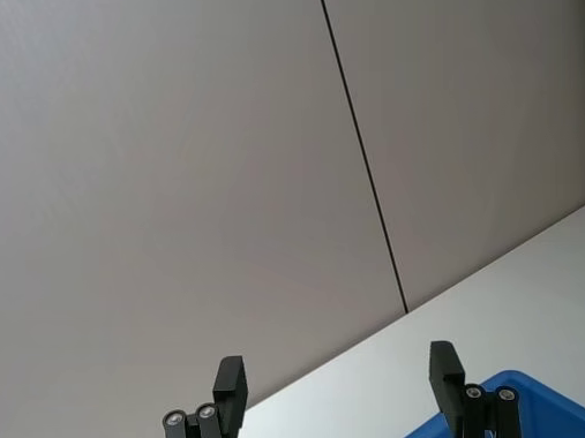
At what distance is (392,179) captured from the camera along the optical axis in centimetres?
55.7

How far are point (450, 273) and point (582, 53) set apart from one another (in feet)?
1.286

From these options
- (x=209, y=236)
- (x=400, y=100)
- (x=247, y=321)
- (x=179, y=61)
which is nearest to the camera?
(x=179, y=61)

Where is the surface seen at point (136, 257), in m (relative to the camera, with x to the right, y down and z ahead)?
(-0.148, 0.037, 0.446)

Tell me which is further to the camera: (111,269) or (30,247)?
(111,269)

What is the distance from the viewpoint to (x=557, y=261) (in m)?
0.593

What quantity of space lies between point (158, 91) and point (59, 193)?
127 millimetres

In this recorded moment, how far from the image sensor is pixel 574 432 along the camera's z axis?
0.301 m

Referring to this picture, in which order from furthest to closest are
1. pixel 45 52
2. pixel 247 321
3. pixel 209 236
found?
pixel 247 321, pixel 209 236, pixel 45 52

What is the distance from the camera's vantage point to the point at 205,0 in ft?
1.440

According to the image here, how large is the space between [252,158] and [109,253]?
6.55 inches

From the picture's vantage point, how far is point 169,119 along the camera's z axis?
1.447 feet

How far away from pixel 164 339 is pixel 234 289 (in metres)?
0.085

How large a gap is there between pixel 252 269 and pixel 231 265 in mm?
24

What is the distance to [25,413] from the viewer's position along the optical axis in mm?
423

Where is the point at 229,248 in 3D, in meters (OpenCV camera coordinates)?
(-0.066, 0.031, 0.484)

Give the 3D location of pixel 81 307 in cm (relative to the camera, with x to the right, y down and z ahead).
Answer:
(-19.4, 8.1, 43.1)

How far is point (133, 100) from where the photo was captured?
0.426m

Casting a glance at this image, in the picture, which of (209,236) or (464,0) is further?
(464,0)

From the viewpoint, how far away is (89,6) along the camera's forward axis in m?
0.400

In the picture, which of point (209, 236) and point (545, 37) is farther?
point (545, 37)

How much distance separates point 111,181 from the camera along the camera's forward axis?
428 mm

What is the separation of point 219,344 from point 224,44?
310 mm
